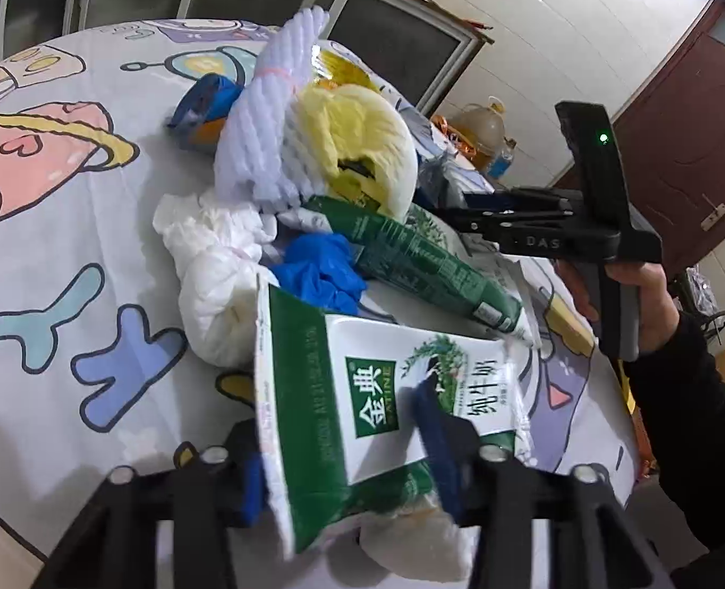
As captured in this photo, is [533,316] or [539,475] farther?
[533,316]

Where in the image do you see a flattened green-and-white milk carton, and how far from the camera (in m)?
[369,402], 0.099 m

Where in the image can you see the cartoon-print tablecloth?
(34, 269)

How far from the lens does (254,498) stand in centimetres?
6.4

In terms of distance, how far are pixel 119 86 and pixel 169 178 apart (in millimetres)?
155

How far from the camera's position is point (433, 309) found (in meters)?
0.203

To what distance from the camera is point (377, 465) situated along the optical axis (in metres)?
0.092

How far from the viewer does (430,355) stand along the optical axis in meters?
0.126

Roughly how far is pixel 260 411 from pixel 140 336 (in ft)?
0.240

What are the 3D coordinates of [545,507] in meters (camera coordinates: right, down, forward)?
(0.048, 0.054, 0.060)

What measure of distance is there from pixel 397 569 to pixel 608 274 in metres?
0.221

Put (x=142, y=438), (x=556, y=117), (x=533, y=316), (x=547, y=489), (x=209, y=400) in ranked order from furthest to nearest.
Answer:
(x=556, y=117) → (x=533, y=316) → (x=209, y=400) → (x=142, y=438) → (x=547, y=489)

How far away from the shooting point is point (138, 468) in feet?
0.273

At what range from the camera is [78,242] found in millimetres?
114

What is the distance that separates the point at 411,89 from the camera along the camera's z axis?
1.086 metres

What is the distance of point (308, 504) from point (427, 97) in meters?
1.339

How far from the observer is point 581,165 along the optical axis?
0.161 metres

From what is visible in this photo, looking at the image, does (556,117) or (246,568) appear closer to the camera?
(246,568)

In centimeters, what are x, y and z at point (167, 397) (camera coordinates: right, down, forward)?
(-7.4, 3.8, 10.3)
